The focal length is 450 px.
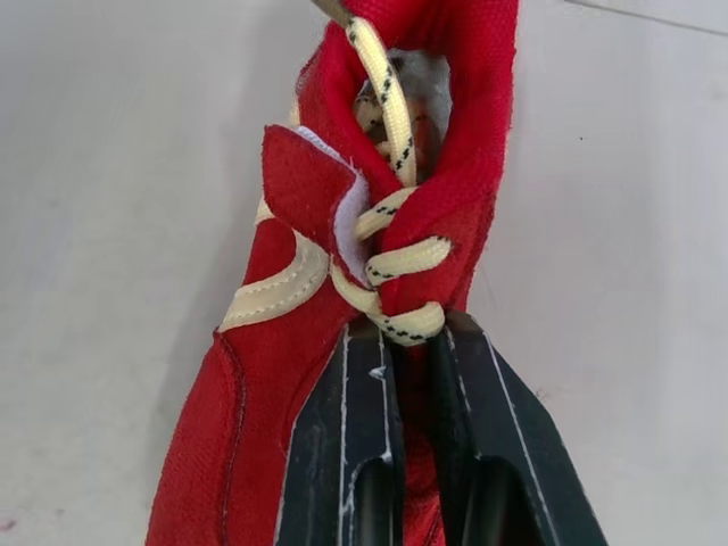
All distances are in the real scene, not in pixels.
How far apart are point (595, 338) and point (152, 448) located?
0.386 ft

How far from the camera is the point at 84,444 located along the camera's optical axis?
0.110 metres

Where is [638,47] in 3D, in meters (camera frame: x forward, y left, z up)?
(0.138, -0.086, 0.072)

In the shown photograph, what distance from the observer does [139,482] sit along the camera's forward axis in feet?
0.359

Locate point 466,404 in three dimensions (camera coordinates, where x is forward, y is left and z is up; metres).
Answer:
(0.065, -0.015, -0.019)

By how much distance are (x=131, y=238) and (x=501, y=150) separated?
9.9cm

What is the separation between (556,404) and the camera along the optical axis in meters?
0.112

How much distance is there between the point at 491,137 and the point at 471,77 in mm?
18

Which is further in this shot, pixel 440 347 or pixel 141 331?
pixel 141 331

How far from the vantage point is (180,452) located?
9.5cm

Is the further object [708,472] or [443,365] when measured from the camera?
[708,472]

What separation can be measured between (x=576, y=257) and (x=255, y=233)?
8.7 centimetres

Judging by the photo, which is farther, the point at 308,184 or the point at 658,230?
the point at 658,230

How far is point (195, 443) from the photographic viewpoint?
94mm

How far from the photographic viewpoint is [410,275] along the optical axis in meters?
0.077

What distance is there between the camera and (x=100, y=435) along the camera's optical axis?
111mm

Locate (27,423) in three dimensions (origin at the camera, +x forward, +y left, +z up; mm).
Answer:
(109, 84, -37)

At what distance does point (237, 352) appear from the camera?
103mm

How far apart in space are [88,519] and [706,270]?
0.574 feet

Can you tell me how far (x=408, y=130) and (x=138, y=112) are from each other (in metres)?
0.086

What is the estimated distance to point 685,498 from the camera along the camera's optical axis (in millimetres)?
108
